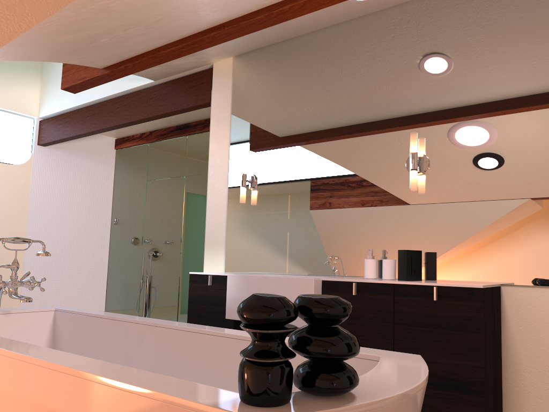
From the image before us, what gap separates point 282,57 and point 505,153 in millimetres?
1712

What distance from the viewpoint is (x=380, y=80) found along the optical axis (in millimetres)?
2925

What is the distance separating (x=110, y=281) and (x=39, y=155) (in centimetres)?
175

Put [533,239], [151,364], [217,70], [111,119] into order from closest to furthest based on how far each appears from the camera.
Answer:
[151,364]
[533,239]
[217,70]
[111,119]

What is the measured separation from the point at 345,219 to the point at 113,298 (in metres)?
4.02

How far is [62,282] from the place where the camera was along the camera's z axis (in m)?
5.63

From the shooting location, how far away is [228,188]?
11.8ft

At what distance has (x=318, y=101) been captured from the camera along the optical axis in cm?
318

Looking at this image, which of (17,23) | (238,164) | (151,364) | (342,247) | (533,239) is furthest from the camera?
(238,164)

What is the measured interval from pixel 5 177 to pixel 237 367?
178 inches

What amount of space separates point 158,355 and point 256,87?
2.21 meters

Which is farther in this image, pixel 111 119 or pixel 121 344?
pixel 111 119

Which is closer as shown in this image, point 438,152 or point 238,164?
point 438,152

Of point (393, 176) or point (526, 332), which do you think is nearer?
point (526, 332)

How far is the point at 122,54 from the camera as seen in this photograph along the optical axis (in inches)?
101

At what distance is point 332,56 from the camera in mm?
3164

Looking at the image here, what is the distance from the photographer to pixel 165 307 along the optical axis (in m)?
5.41

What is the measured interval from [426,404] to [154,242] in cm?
406

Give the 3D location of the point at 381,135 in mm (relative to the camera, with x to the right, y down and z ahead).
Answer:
(649, -540, 2866)

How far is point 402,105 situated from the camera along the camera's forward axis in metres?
2.82

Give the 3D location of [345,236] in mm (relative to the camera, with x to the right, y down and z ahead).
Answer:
(439, 73, 2935)

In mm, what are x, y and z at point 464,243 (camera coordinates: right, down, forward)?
(1002, 97, 2513)

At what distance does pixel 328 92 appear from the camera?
10.3ft
